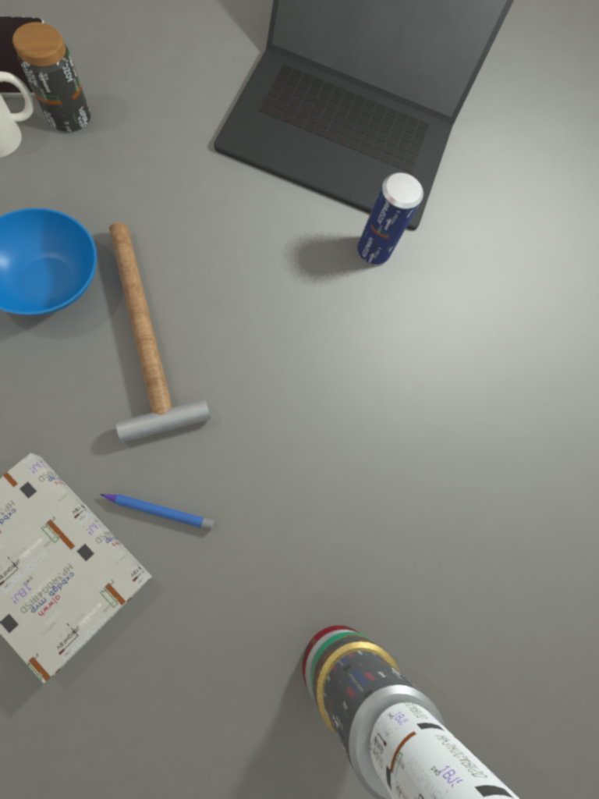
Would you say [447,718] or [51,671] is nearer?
[51,671]

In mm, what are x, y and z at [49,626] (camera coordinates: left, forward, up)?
(264, 478, -240)

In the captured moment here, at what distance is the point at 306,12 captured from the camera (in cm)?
71.1

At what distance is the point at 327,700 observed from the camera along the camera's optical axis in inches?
15.80

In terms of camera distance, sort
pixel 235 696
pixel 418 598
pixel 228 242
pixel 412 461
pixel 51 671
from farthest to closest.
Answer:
pixel 228 242 → pixel 412 461 → pixel 418 598 → pixel 235 696 → pixel 51 671

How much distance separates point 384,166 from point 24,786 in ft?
2.986

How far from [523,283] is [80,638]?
0.764m

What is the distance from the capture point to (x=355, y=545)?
1.865ft

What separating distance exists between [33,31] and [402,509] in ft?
2.537

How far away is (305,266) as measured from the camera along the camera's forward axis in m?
0.670

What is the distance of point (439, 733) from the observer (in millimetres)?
279

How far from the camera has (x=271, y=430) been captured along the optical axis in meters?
0.595

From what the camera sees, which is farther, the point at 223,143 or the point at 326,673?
the point at 223,143

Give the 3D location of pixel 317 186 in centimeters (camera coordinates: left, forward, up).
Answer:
(-2.7, 69.8, 32.8)

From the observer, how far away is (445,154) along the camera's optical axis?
2.509 ft

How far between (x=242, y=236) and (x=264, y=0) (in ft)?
1.611

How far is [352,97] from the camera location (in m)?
0.755
